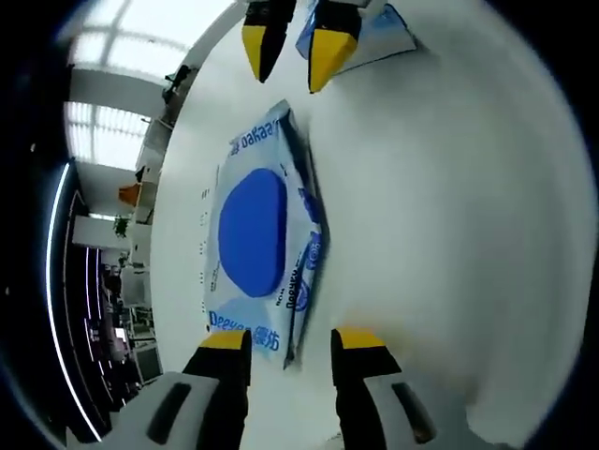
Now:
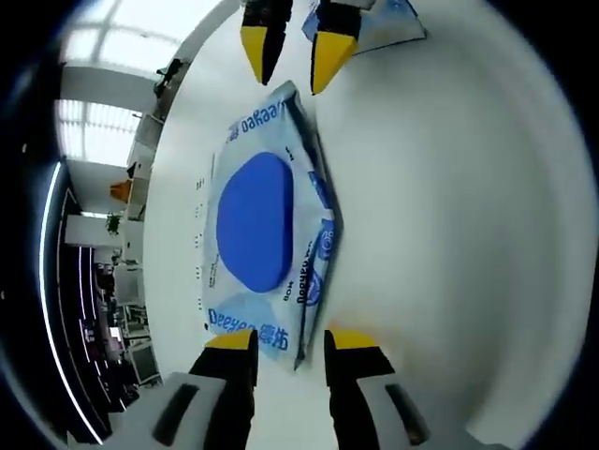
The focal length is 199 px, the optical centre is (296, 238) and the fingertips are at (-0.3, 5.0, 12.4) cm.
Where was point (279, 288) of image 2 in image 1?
[272, 294]
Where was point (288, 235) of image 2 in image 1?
[281, 246]
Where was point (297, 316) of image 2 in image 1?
[287, 320]
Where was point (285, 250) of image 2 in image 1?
[278, 260]
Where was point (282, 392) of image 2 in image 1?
[274, 390]
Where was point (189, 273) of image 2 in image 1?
[193, 277]
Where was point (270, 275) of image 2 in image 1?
[265, 281]
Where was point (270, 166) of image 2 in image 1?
[266, 181]
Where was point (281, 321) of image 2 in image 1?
[273, 324]
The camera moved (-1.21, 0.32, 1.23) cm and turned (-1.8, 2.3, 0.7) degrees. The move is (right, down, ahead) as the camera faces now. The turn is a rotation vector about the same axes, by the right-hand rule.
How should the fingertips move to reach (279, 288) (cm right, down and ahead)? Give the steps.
Match in image 1: (272, 294)
Lens distortion: small
Corrected for the turn = (272, 294) rotated by (1.8, -2.3, -0.7) degrees = (265, 288)
Shift in x = 265 - 279 = -14 px
Pixels from centre = 265 - 296 = -31 px
Depth = (focal length · move right - pixels from centre · move ahead) / shift = (199 · (-1.21) - (-31) · 1.23) / (-14) = (-240.79 - (-38.13)) / (-14) = -202.66 / (-14) = 14.5 cm
Right of the camera = (x - centre x) · depth / focal length = (279 - 296) · 14.5 / 199 = -1.2 cm
Down from the camera = (y - centre y) · depth / focal length = (288 - 238) · 14.5 / 199 = 3.6 cm
Offset = (right, down, depth) - fingertips = (-1.2, 3.6, 14.5) - (-0.3, 5.0, 12.4) = (-0.9, -1.4, 2.1) cm
Is that point where the fingertips would close? no
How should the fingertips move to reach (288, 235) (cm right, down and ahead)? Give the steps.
Match in image 1: (281, 246)
Lens distortion: small
Corrected for the turn = (281, 246) rotated by (1.8, -2.3, -0.7) degrees = (273, 240)
Shift in x = 273 - 288 = -15 px
Pixels from centre = 273 - 296 = -23 px
Depth = (focal length · move right - pixels from centre · move ahead) / shift = (199 · (-1.21) - (-23) · 1.23) / (-15) = (-240.79 - (-28.29)) / (-15) = -212.5 / (-15) = 14.2 cm
Right of the camera = (x - centre x) · depth / focal length = (288 - 296) · 14.2 / 199 = -0.6 cm
Down from the camera = (y - centre y) · depth / focal length = (235 - 238) · 14.2 / 199 = -0.2 cm
Offset = (right, down, depth) - fingertips = (-0.6, -0.2, 14.2) - (-0.3, 5.0, 12.4) = (-0.3, -5.2, 1.8) cm
Is that point where the fingertips would close? no
